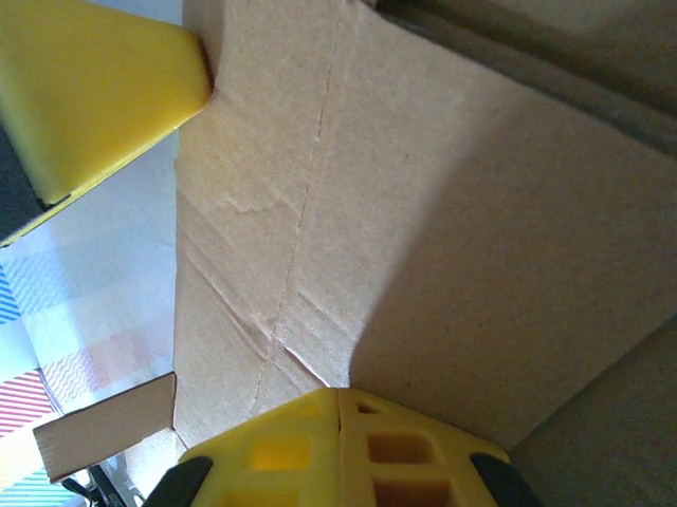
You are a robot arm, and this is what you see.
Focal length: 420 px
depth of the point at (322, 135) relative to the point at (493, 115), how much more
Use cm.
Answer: 2.2 cm
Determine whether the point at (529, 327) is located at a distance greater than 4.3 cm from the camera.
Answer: yes
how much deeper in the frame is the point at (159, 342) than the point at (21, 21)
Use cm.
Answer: 12.2 cm
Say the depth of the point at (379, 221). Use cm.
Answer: 7.6 cm
